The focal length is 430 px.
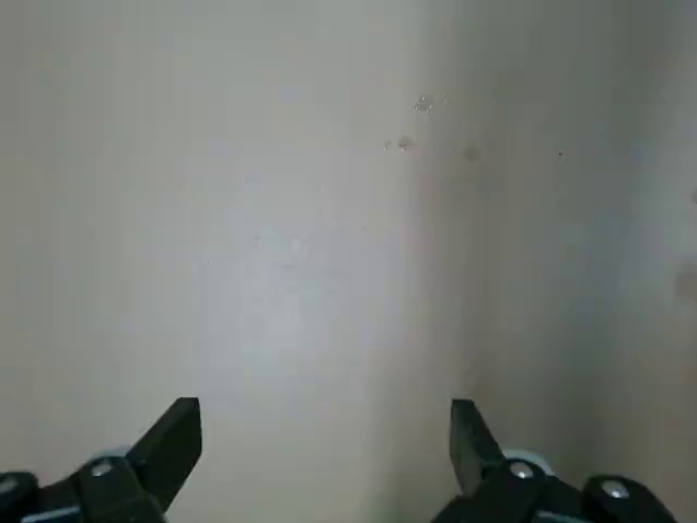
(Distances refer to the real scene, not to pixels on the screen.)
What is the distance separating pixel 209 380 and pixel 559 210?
1.726 ft

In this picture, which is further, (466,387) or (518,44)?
(466,387)

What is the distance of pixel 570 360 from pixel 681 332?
0.15 metres

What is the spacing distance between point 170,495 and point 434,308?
0.48 metres

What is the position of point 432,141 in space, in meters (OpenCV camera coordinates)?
(0.104, -0.148, 0.527)

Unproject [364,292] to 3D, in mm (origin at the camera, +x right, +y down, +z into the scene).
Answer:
(22, 42, 568)

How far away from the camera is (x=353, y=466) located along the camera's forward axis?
2.029ft

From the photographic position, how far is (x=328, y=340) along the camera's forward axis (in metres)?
0.58

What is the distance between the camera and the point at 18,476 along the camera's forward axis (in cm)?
9.6

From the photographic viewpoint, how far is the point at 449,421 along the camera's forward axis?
59.8 cm

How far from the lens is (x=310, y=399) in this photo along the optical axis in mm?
602

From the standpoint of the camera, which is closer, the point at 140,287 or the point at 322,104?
the point at 322,104

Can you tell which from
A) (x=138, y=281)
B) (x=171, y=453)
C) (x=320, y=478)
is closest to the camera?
(x=171, y=453)

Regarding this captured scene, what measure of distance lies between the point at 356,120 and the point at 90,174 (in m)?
0.35

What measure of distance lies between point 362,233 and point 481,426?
17.46 inches

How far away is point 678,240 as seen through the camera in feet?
1.75

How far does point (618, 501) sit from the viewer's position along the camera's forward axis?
8.5 centimetres

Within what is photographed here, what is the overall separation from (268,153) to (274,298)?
0.622 feet

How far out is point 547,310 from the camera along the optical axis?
561mm

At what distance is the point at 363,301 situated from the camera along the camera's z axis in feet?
1.87

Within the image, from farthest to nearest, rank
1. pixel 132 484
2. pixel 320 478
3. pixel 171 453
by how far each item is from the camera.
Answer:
pixel 320 478
pixel 171 453
pixel 132 484

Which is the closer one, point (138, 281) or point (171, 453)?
point (171, 453)

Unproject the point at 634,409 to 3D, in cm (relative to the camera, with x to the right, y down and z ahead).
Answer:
(39.8, 20.7, 58.1)
